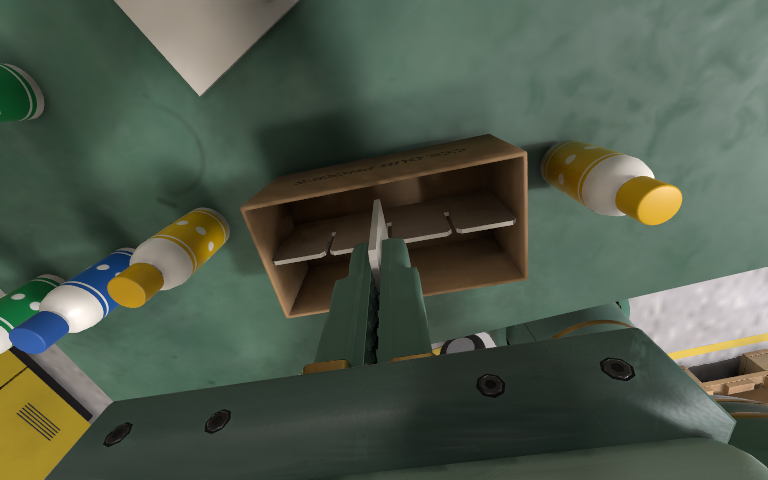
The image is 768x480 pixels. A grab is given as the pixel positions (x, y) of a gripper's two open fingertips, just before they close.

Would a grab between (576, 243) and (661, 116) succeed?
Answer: Yes

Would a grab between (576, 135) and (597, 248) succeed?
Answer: No

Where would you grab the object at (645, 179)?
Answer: [[586, 226], [649, 140]]

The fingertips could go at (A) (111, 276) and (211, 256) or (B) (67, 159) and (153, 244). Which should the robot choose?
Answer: A

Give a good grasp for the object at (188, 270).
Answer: [[125, 233], [194, 292]]

